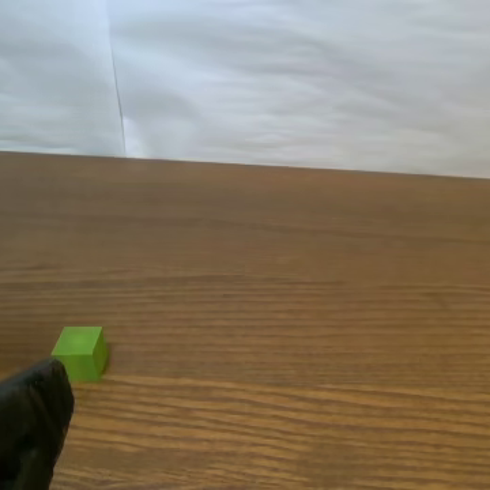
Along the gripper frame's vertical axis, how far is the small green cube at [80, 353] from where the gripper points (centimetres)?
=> Down: 12.2 cm.
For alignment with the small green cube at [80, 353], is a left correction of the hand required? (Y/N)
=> Y.
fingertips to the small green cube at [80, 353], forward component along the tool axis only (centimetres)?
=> ~14.6 cm.
